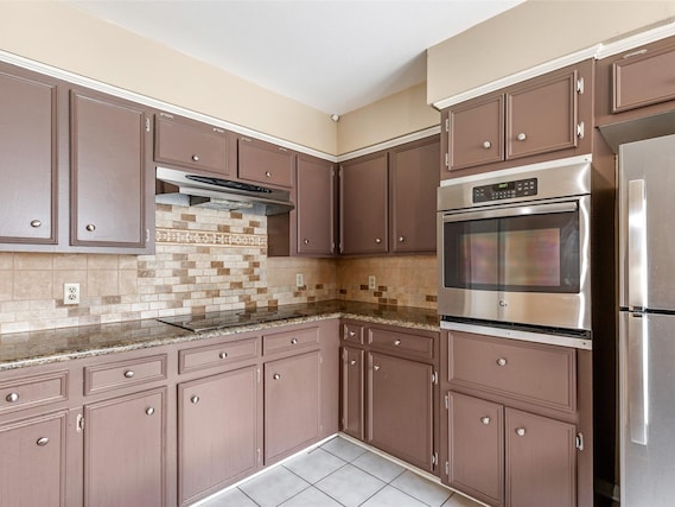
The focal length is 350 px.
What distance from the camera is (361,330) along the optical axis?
8.07ft

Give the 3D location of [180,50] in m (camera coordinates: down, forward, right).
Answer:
(-1.25, 2.13, -0.96)

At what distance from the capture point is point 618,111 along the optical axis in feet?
4.91

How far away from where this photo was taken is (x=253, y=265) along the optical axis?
2803mm

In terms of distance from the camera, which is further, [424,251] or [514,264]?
[424,251]

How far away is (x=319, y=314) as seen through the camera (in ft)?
8.15

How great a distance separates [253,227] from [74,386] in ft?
5.31

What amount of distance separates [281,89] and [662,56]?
2.18 m

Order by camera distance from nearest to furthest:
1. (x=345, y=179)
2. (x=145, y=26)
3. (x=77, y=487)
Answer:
1. (x=77, y=487)
2. (x=145, y=26)
3. (x=345, y=179)

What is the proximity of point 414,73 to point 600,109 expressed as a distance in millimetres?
1236

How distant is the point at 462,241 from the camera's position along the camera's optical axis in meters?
1.91

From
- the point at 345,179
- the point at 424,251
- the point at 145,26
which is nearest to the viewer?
the point at 145,26

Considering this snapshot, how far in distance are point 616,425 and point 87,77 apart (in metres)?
3.25

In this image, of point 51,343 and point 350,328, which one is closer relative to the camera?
point 51,343

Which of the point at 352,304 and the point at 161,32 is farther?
the point at 352,304

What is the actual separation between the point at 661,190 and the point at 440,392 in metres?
1.40

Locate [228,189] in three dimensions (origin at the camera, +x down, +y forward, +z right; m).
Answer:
(-0.39, 2.10, -0.66)

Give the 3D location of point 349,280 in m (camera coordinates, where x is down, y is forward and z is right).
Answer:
(0.26, 3.34, 0.11)

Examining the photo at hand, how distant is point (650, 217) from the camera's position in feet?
4.26

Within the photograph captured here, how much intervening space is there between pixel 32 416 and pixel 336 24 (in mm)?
2325

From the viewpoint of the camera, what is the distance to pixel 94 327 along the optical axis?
76.7 inches

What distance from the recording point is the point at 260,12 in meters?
1.82

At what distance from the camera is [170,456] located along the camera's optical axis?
68.7 inches
